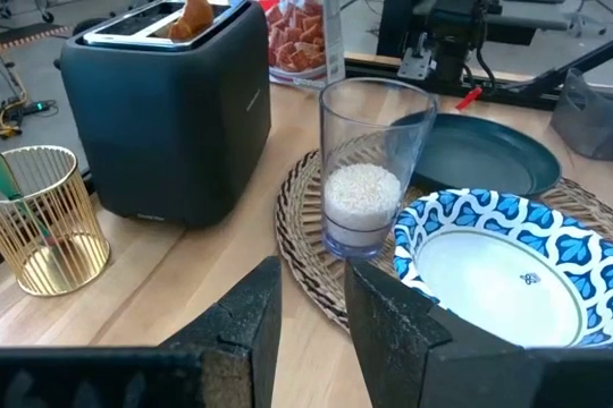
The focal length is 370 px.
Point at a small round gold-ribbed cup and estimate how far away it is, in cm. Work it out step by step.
Pixel: (58, 261)
Opposite edges: (5, 152), (74, 289)
Apparent span = √((74 − 5)² + (289 − 152)²) = 153 px
True span ≈ 12.9 cm
Depth = focal length × true span ÷ apparent span = 370 × 12.9 ÷ 153 = 31.2 cm
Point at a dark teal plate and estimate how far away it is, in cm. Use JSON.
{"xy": [479, 154], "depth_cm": 47.9}
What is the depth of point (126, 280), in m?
0.33
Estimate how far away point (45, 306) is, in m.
0.31
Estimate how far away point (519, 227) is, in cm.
34.8
